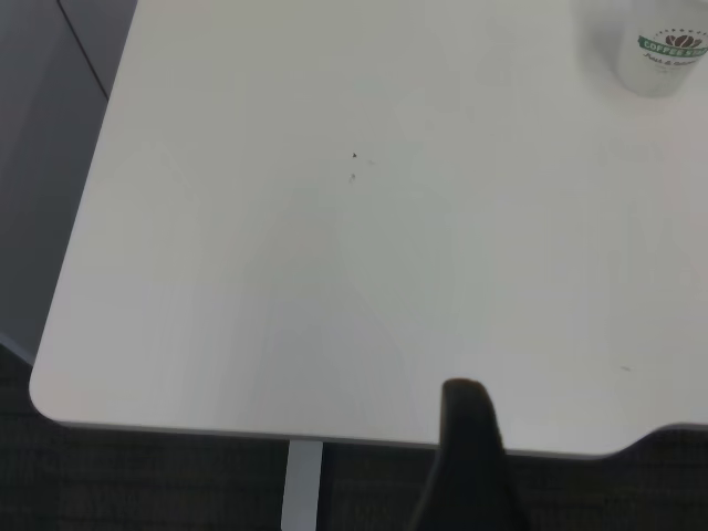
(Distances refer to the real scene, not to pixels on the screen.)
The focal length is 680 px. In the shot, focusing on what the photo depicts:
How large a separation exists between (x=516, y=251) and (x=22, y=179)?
72.1cm

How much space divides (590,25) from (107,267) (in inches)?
18.64

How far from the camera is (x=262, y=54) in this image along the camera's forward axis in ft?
2.035

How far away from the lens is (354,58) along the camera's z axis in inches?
24.26

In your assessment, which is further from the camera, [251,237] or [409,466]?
[409,466]

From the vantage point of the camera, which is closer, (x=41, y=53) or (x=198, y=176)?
(x=198, y=176)

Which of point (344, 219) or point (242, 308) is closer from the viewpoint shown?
point (242, 308)

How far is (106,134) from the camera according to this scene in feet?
1.911

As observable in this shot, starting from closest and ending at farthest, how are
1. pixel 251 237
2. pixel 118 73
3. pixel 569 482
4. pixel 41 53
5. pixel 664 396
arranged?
pixel 664 396, pixel 251 237, pixel 118 73, pixel 41 53, pixel 569 482

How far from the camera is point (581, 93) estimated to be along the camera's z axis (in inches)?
23.37

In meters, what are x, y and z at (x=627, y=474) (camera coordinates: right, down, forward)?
(0.480, 0.362, 1.234)

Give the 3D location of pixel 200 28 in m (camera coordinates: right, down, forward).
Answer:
(-0.150, -0.229, 0.636)

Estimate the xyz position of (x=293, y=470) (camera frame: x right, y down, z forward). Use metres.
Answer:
(-0.123, 0.357, 1.229)

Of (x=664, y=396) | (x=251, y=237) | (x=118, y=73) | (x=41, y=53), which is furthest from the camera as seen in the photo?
(x=41, y=53)

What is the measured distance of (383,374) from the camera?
1.585 feet

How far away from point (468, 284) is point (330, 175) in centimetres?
14.8

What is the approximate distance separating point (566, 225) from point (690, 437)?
91.5cm

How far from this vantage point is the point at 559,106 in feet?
1.928

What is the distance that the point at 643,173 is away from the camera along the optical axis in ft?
1.823

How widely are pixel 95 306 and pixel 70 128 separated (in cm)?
61.4

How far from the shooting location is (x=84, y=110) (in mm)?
1054

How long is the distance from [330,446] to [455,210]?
0.826 meters

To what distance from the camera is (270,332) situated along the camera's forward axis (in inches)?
19.64
